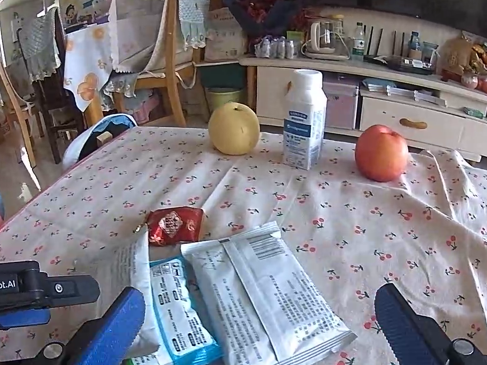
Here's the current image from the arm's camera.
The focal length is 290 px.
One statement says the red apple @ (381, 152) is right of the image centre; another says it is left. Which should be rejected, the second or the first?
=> the second
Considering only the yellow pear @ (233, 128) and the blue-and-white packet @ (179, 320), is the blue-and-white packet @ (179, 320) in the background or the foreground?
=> the foreground
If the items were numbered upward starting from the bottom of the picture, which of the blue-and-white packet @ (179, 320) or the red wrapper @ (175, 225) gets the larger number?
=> the red wrapper
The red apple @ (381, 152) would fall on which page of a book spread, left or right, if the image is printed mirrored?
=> left
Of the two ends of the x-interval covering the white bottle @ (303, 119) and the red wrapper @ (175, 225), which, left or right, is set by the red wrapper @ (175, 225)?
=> left
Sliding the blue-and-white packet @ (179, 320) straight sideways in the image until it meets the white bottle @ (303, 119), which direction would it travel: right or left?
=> right
